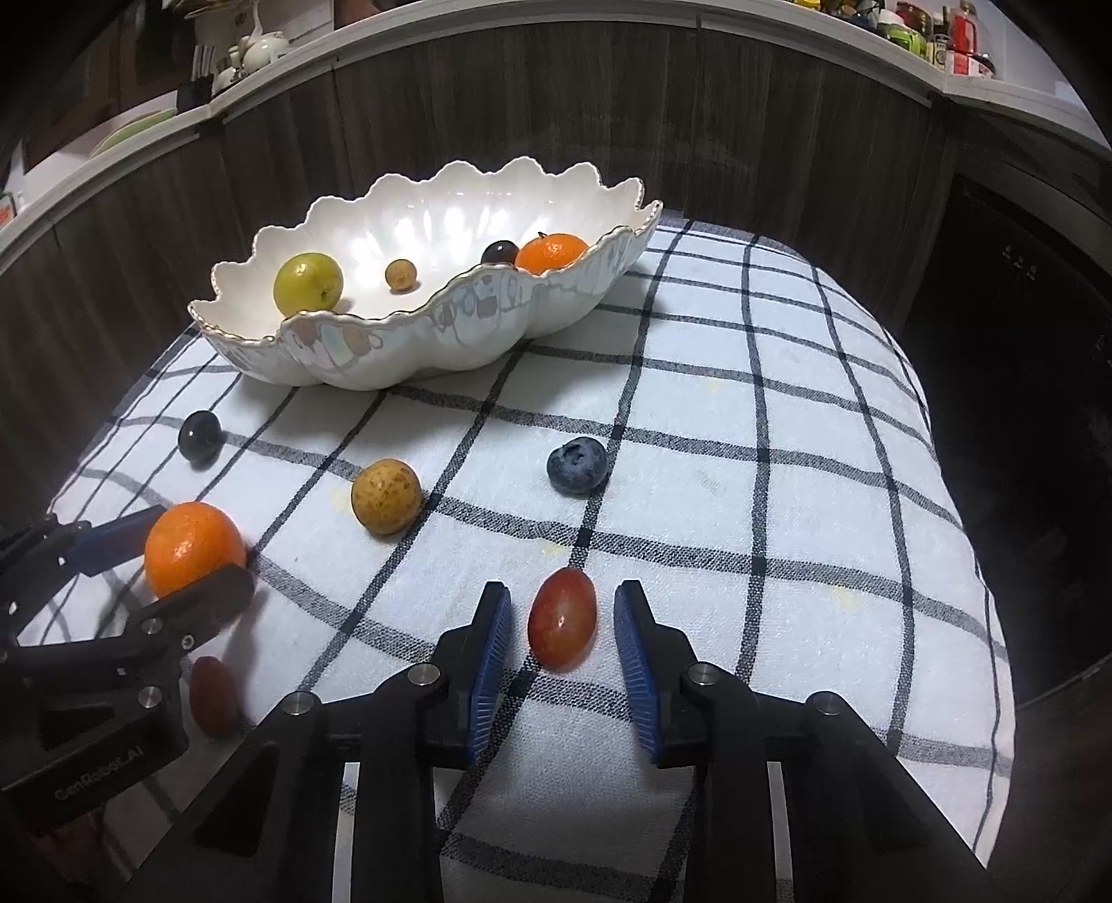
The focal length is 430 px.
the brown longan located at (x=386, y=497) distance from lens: 135 mm
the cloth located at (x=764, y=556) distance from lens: 133 mm
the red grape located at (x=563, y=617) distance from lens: 112 mm
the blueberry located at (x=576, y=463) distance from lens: 150 mm
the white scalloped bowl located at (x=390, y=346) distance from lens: 144 mm
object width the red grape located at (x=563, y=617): 20 mm
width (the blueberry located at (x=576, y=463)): 23 mm
